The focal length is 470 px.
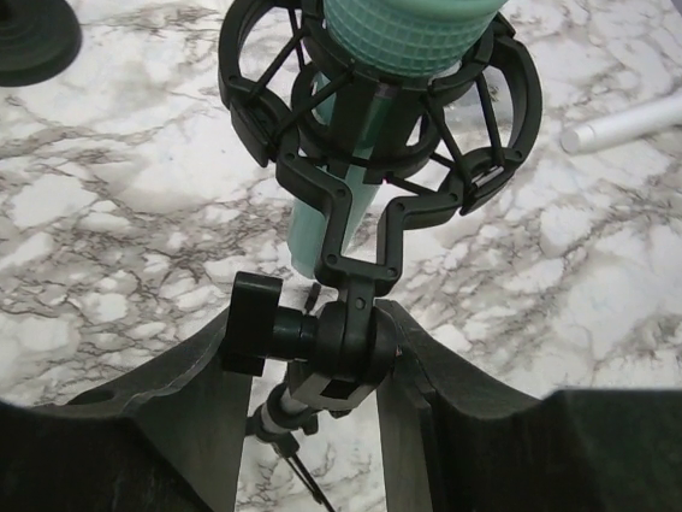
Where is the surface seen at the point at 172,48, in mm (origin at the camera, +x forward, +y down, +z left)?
(432, -192, 156)

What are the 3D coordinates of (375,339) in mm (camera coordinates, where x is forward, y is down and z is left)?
(105, 18, -8)

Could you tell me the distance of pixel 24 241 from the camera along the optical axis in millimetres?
340

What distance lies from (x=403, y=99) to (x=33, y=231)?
0.331m

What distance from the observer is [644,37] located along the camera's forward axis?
635mm

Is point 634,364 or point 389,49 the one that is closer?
point 389,49

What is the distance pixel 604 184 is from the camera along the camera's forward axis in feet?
1.683

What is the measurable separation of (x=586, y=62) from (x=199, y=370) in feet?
2.140

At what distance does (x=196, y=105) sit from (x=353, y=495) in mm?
344

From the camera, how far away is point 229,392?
0.094 meters

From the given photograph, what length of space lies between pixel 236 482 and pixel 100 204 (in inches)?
12.69

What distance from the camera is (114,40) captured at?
1.376 feet

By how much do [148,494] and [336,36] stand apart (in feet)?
0.347

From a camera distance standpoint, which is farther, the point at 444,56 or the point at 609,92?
the point at 609,92

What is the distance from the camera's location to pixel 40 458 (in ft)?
0.132

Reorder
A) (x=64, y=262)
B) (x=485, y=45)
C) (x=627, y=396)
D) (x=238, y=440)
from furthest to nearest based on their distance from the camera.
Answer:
(x=64, y=262) > (x=485, y=45) > (x=238, y=440) > (x=627, y=396)

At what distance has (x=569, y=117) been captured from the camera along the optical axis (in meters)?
0.538

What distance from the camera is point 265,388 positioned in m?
0.347

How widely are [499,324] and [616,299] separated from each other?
13.9 centimetres

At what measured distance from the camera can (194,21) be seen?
0.450 meters

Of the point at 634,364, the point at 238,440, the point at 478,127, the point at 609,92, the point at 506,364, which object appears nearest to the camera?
the point at 238,440

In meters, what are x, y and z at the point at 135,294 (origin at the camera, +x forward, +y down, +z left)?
(0.347, 0.028, 0.152)

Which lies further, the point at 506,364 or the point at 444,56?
the point at 506,364
